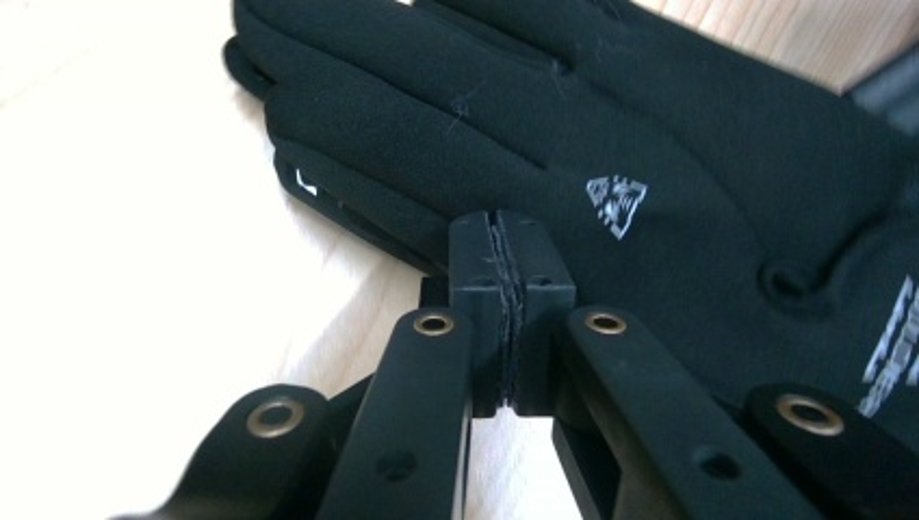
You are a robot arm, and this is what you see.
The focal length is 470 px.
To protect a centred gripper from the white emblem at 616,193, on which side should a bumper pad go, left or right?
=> right
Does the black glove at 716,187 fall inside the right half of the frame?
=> yes
